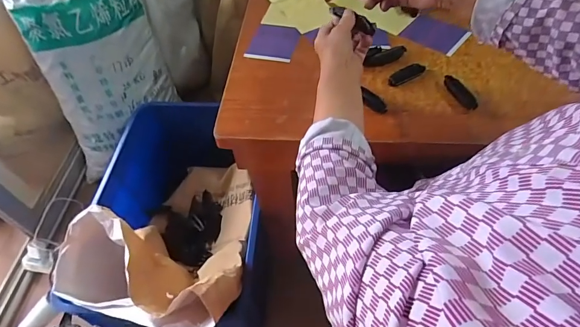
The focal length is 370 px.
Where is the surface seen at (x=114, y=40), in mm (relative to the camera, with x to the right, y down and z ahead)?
(-489, -341, 1042)

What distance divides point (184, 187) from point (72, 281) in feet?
1.30

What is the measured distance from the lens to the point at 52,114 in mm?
1319

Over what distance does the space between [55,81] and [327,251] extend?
108.5cm

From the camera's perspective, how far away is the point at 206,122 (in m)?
1.11

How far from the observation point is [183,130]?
1104 millimetres

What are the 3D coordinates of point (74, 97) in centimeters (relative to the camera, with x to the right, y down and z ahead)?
(-62.0, -19.0, 107.8)

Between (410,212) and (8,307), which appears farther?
(8,307)

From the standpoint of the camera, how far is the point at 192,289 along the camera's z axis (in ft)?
2.02

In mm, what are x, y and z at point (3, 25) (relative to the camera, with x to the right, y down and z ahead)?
(-821, -395, 1074)

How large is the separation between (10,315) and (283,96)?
1021mm

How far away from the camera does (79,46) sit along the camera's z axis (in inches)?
39.72

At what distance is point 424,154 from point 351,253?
0.39 meters

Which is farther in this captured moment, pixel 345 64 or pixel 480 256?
pixel 345 64

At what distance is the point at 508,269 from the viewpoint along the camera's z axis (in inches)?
6.64

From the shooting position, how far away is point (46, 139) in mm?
1353

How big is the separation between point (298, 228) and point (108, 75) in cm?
94.5

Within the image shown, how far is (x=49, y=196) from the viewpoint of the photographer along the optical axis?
112.1 centimetres

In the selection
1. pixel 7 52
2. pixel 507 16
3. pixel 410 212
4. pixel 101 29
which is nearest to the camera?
pixel 410 212

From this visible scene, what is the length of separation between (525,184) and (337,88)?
30.3cm

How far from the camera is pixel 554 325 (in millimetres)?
140

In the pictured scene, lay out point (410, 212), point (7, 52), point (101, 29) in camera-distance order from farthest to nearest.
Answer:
point (7, 52), point (101, 29), point (410, 212)
